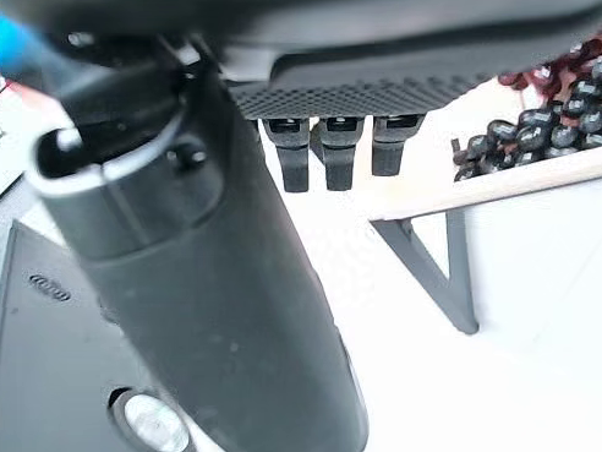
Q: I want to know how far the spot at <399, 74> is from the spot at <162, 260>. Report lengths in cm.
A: Approx. 5.1 cm.
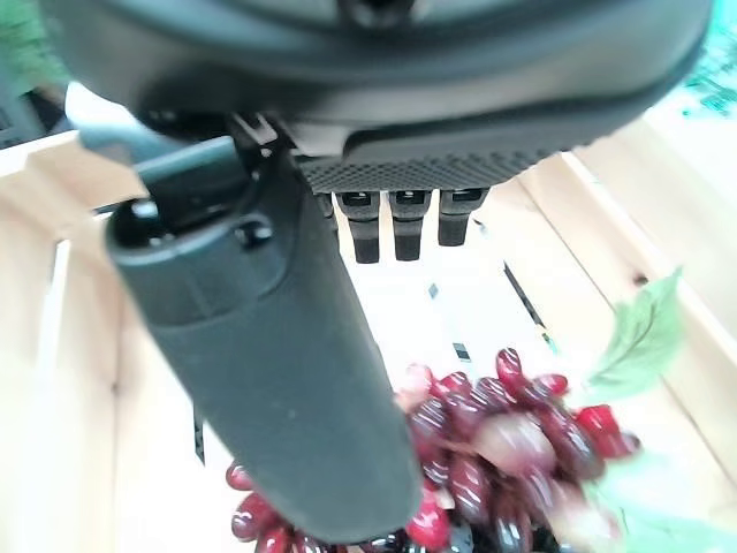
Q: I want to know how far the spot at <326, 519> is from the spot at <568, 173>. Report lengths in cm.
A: Approx. 25.0 cm.
